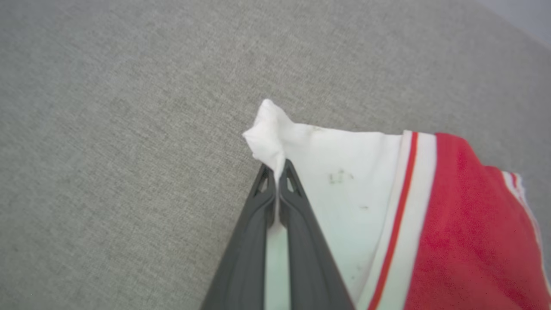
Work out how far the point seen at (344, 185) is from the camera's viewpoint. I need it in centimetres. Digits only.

12.4

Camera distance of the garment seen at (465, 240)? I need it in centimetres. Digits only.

12.4

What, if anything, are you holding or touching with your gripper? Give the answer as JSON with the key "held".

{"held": "white part of a white and red fabric item"}

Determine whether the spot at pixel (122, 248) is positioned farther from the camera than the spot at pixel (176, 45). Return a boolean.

false

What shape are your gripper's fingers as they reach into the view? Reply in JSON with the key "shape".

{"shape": "long and tapered, narrowing toward the tips"}

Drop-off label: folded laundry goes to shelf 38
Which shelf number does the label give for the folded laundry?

The label says shelf 38.

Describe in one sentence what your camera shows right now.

A dark two-fingered gripper is pinching part of a white and red piece of fabric over a plain grey surface.

